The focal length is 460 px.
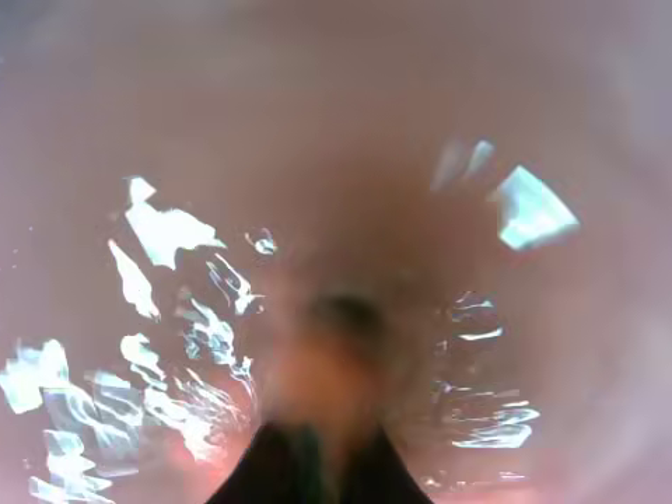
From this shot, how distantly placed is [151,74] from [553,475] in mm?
110

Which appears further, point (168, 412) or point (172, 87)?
point (168, 412)

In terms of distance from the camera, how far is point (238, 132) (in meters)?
0.07

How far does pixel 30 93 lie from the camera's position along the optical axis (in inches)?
2.86

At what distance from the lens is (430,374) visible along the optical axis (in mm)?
89

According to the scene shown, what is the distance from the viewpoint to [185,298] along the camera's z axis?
8.5 centimetres

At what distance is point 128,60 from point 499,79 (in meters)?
0.06

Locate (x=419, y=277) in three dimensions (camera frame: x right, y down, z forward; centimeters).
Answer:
(1.5, 0.5, 8.2)

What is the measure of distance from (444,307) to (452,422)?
26 millimetres

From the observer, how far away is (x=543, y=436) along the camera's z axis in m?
0.09

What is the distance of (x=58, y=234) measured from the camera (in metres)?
0.08

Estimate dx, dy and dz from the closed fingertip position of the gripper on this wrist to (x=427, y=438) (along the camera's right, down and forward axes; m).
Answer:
(0.024, 0.005, 0.000)

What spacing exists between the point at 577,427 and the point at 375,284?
5.2cm

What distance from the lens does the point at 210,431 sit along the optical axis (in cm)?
9.7

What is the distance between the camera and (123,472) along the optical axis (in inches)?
4.04

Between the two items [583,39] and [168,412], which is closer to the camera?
[583,39]

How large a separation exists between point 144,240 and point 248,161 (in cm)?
2.4

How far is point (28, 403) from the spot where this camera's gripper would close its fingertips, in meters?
0.06

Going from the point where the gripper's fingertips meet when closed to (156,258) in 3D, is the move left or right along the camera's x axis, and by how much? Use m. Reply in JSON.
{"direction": "left", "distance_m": 0.028}

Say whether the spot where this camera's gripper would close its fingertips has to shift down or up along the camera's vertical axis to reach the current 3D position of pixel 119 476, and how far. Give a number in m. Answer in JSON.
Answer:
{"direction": "down", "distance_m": 0.018}

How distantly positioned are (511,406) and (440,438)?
16 mm

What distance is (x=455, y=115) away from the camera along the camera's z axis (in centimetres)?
7.2

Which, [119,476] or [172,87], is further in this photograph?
[119,476]

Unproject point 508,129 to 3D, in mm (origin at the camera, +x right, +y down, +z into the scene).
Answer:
(27, -19, 73)

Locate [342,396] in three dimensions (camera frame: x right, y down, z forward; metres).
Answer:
(0.001, 0.025, 0.080)
